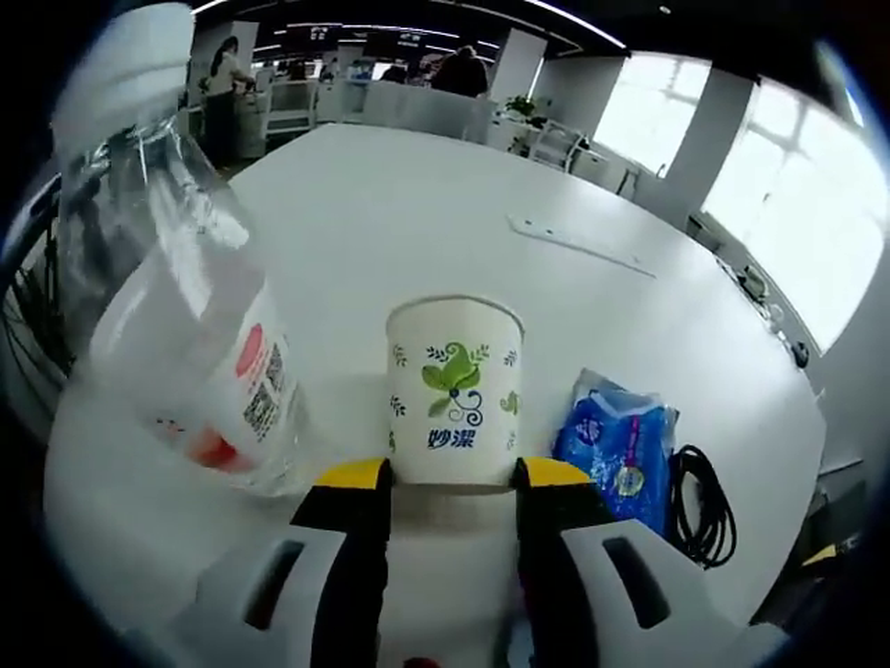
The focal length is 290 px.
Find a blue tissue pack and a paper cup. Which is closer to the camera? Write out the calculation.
Blue tissue pack: pixel (616, 434), depth: about 15.1 cm
Paper cup: pixel (455, 344), depth: about 9.6 cm
Depths: 9.6 < 15.1
Closer: paper cup
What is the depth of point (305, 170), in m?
0.37
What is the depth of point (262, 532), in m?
0.09
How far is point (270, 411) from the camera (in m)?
0.07
